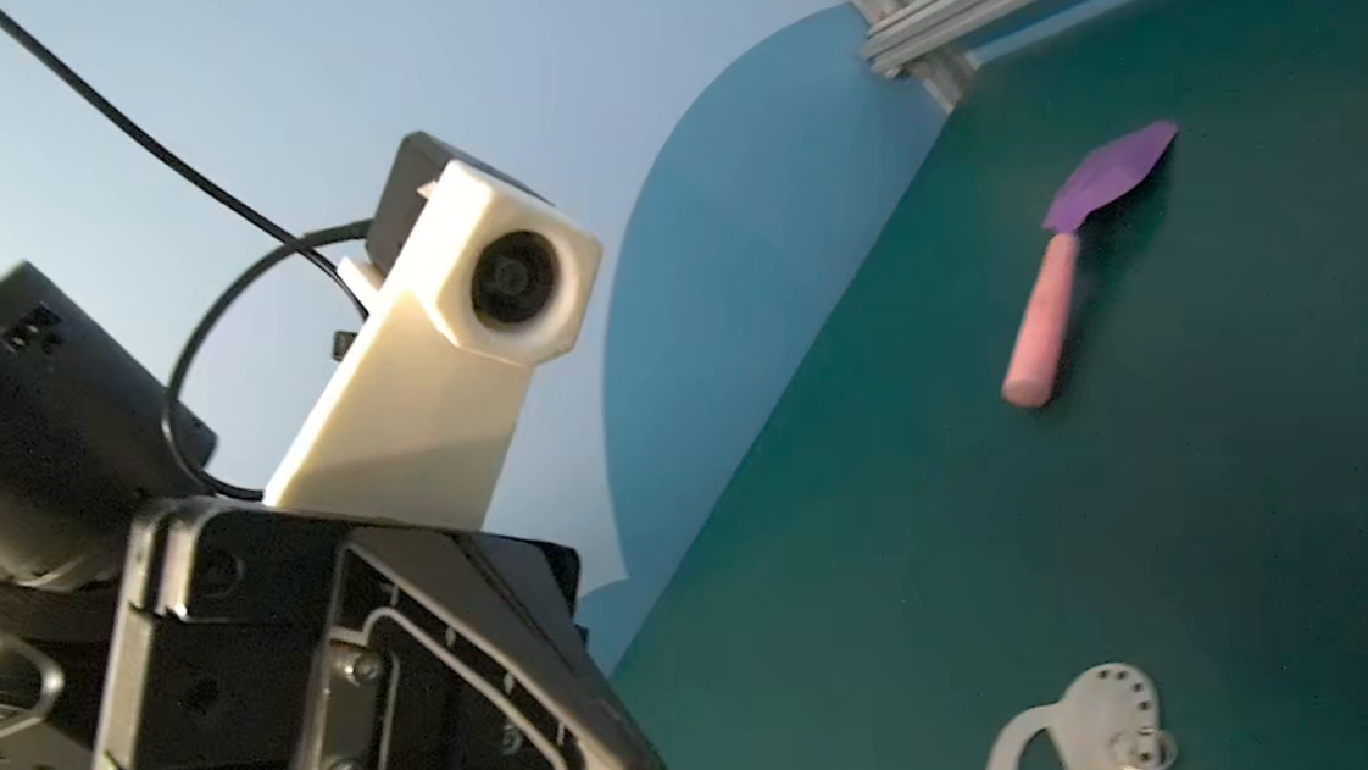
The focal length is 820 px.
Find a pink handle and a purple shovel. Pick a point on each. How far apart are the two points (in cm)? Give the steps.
Pink handle: pixel (1035, 358), depth: about 46.7 cm
Purple shovel: pixel (1124, 159), depth: about 51.2 cm
Difference in the image plane: about 14.2 cm
Depth difference = 51.2 - 46.7 = 4.5 cm
Straight-line distance = sqrt(difference in the image plane^2 + depth difference^2) = sqrt(14.2^2 + 4.5^2) = 14.9 cm
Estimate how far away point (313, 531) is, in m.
0.15
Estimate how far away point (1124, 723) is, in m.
0.34
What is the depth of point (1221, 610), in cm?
33.2
